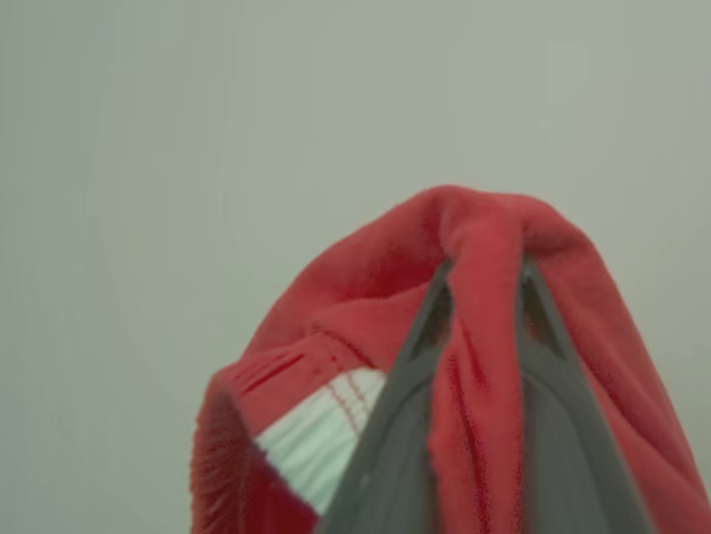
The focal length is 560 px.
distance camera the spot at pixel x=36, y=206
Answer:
It's roughly 496 mm from the lens.
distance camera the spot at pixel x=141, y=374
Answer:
It's roughly 491 mm from the lens.
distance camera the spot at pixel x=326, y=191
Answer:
It's roughly 460 mm from the lens.
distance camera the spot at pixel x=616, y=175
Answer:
It's roughly 422 mm from the lens.
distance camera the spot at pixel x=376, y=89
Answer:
It's roughly 447 mm from the lens.
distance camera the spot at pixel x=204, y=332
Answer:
It's roughly 482 mm from the lens.
